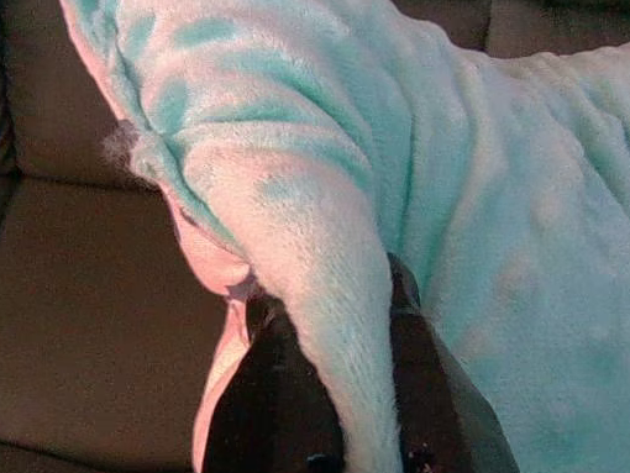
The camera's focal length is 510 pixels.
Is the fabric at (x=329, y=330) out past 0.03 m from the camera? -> yep
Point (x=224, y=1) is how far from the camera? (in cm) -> In this image, the depth of point (x=224, y=1) is roughly 11.0 cm.
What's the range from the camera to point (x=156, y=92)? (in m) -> Point (x=156, y=92) sits 0.101 m from the camera.
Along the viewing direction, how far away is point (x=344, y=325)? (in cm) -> Seen from the camera, point (x=344, y=325) lies at a depth of 6.3 cm.
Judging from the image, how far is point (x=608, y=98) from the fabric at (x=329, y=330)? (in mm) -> The distance of point (x=608, y=98) from the fabric at (x=329, y=330) is about 158 mm.
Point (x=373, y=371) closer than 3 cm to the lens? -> nope
